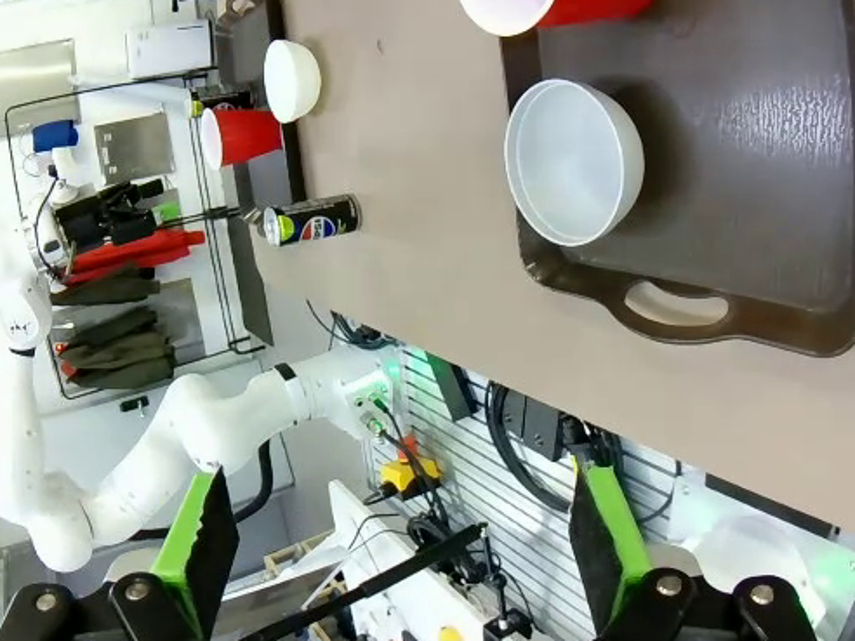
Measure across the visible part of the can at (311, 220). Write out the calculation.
Actual size ≈ 12.6 cm
Edge pixels: (263, 229), (358, 212)
Apparent size = sqrt((358 - 263)^2 + (229 - 212)^2) = 97 px
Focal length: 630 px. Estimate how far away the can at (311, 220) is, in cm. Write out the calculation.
Distance from the camera = focal length * actual size / apparent size = 630 * 12.6 / 97 = 81.8 cm
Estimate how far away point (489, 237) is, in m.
0.586
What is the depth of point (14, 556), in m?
4.110
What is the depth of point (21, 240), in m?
0.746
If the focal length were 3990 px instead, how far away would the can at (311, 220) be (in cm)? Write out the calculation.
Distance from the camera = focal length * actual size / apparent size = 3990 * 12.6 / 97 = 518.3 cm
